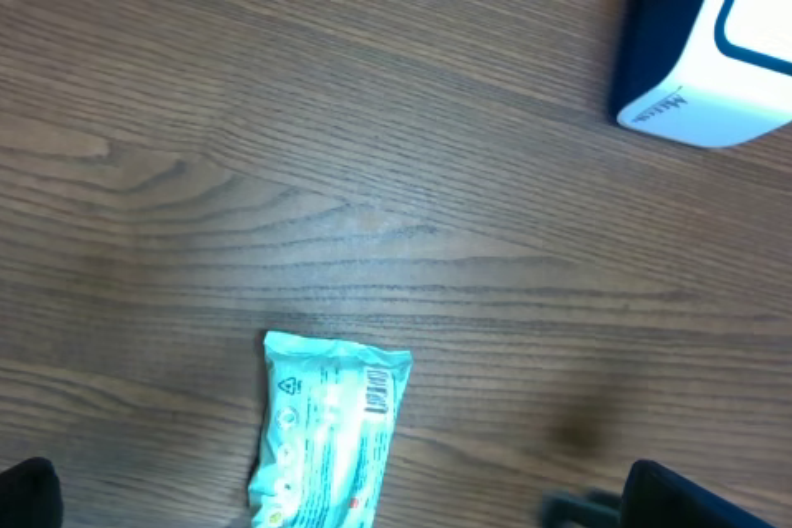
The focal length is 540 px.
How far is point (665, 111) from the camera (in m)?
0.309
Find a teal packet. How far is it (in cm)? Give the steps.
Position in the image: (336, 379)
Edges: (260, 450), (384, 471)
Apparent size = sqrt((384 - 260)**2 + (471 - 450)**2) = 126 px
True size ~ 6.8 cm
Depth = focal length * true size / apparent size = 540 * 6.8 / 126 = 29.1 cm
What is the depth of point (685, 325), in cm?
35.3
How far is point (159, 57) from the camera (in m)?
0.285
